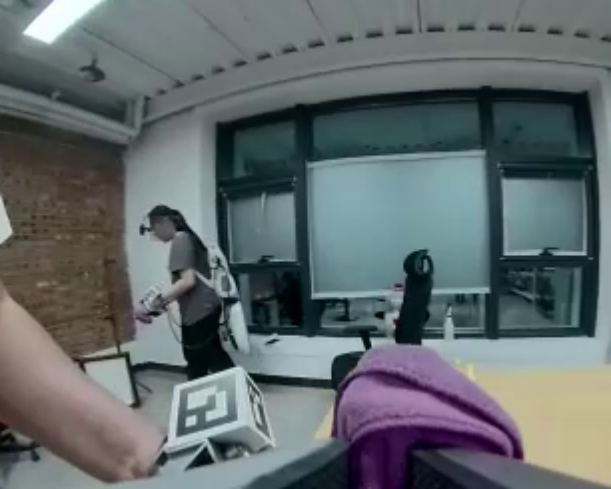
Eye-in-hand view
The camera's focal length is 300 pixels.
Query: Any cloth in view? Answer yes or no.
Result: yes
